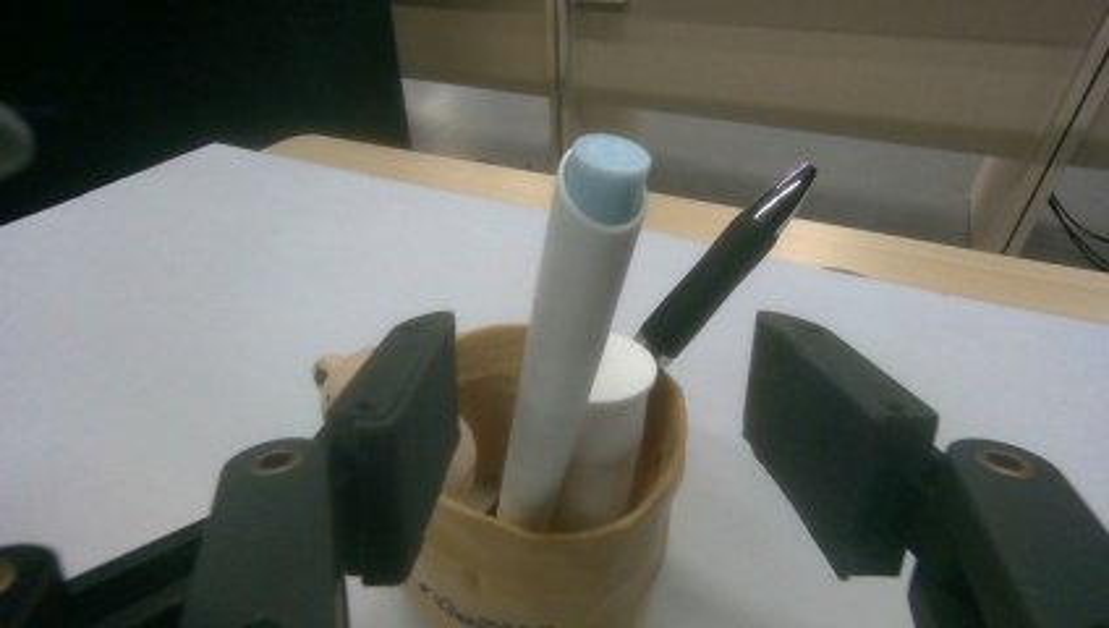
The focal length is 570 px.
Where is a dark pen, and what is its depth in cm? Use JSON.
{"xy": [741, 247], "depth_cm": 13.2}
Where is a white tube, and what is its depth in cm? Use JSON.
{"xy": [595, 223], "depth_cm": 7.7}
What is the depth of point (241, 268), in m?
0.352
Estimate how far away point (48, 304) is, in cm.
32.6
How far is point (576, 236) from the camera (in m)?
0.079
